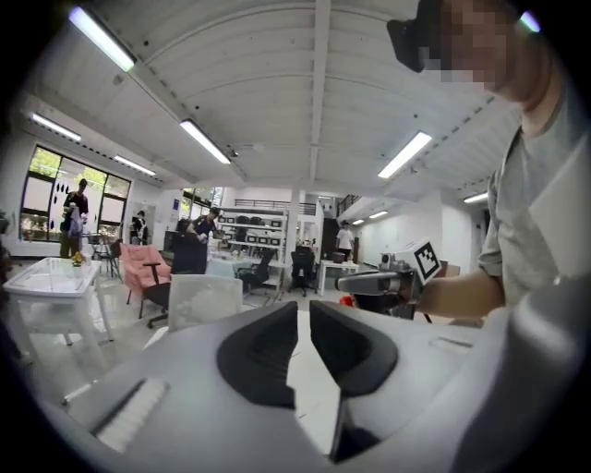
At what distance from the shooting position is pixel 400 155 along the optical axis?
1.547 meters

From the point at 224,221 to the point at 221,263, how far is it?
1.410m

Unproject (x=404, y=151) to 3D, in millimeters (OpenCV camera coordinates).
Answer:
(1427, -1109, 1442)

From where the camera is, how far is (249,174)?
3596 millimetres

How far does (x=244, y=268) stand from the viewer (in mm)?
2239

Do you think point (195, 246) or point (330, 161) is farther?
point (330, 161)

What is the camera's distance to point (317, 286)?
3489 millimetres

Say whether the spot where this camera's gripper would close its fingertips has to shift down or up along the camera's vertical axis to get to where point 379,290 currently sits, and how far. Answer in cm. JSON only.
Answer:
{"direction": "down", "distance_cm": 3.7}

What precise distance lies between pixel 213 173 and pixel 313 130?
125.94 inches

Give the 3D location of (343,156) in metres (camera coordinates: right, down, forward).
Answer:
(0.865, -1.532, 2.473)

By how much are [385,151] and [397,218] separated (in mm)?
3090

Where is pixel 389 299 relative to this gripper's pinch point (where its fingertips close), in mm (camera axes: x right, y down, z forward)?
(154, 66, 100)

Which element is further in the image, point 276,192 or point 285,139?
point 276,192

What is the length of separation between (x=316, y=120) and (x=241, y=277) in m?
2.674

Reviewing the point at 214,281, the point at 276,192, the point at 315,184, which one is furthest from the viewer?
the point at 276,192

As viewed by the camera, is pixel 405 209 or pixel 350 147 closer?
pixel 350 147

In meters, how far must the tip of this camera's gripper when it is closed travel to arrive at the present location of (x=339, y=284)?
0.125

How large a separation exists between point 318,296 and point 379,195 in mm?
3136

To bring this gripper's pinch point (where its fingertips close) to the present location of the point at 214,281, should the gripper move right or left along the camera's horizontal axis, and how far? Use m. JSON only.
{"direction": "left", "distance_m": 0.520}

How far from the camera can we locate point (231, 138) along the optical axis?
6.843ft

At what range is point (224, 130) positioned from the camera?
6.184 feet

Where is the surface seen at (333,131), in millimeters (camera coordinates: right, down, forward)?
(539, -1602, 1850)

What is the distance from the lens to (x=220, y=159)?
2172 millimetres

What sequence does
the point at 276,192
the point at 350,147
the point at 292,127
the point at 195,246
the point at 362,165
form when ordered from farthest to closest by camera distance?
the point at 276,192 > the point at 362,165 > the point at 350,147 > the point at 292,127 > the point at 195,246

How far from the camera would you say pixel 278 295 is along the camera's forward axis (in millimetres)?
2823

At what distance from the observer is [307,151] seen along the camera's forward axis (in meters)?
2.482

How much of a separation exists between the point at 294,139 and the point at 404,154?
5.793 ft
